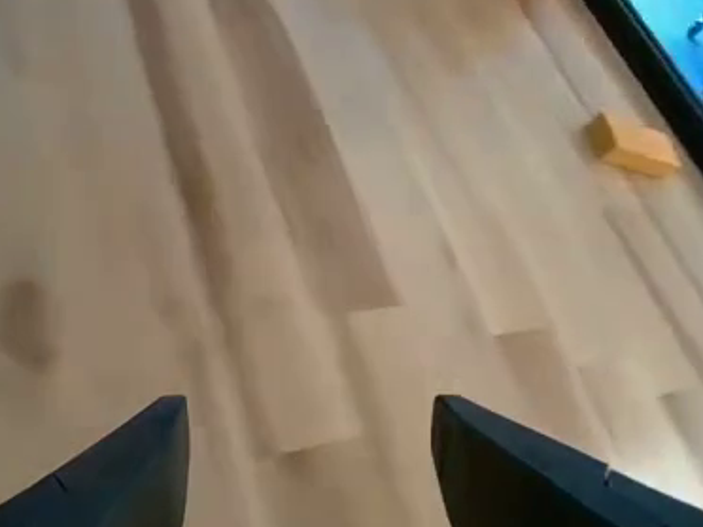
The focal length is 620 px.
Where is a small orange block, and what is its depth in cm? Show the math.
Position in the image: (630, 144)
Edges: (625, 169), (640, 126)
Size in pixels = √((640 - 625)² + (169 - 126)²) = 46 px
True size ≈ 3.0 cm
Distance = focal length · true size / size in pixels = 620 · 3.0 / 46 = 40.4 cm
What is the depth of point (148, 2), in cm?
28.8
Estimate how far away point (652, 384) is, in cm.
30.4
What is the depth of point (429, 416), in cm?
24.0
